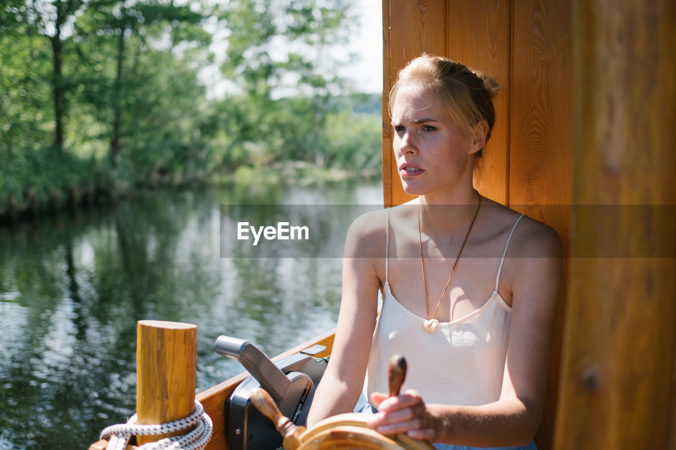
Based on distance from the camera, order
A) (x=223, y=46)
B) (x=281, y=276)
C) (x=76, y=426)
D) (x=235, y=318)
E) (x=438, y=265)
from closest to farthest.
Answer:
(x=438, y=265) < (x=76, y=426) < (x=235, y=318) < (x=281, y=276) < (x=223, y=46)

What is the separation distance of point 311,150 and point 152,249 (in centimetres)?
1790

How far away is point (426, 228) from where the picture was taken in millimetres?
1567

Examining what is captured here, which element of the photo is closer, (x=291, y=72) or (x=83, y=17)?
(x=83, y=17)

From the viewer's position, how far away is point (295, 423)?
6.00 feet

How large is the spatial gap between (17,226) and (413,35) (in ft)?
45.0

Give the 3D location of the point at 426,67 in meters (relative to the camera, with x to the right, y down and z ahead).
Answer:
(0.21, -0.38, 1.45)

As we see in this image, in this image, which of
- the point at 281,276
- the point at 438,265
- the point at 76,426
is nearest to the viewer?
the point at 438,265

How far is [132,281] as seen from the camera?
9172 millimetres

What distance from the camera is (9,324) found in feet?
22.7

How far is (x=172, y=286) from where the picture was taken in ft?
29.5

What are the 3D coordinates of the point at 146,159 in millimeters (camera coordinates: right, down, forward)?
(-6494, -2221, 20396)

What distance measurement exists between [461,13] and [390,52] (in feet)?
0.87

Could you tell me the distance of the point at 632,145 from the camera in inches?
26.8

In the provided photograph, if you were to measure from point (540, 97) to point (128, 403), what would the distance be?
4368mm

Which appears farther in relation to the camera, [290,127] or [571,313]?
[290,127]

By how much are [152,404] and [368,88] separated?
1154 inches

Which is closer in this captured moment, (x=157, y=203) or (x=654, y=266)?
(x=654, y=266)

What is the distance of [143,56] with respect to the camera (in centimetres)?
2083

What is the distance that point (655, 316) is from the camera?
695 millimetres

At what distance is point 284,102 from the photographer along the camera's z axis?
2834 cm

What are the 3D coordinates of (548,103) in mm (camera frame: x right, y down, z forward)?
(573, -330, 1658)

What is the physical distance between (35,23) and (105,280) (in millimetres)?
10719
